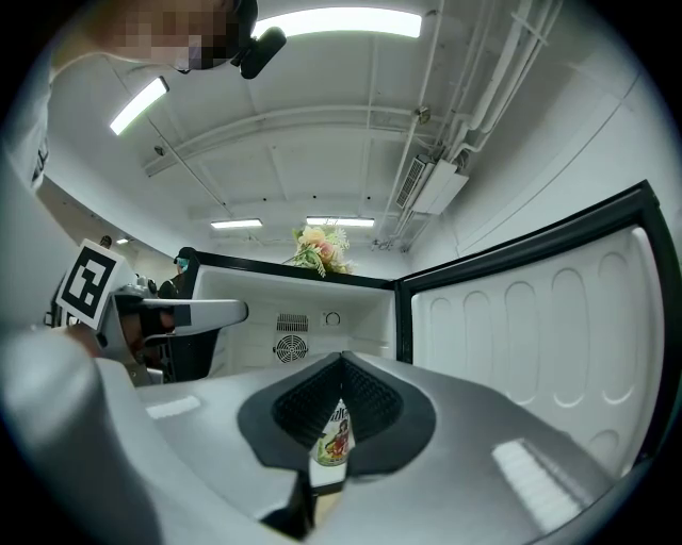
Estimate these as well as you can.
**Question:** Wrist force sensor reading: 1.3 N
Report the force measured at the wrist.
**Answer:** The wrist force sensor reads 1.3 N.

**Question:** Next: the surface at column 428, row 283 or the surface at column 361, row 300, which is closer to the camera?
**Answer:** surface at column 428, row 283

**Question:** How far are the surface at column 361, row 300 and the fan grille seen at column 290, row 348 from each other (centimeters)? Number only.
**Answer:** 23.9

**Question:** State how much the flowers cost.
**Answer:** Can't tell from the photo

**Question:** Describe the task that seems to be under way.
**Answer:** A gripper seems to be moving a labelled item into or out of an open mini fridge.

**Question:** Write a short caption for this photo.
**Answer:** Gripper at an open mini fridge

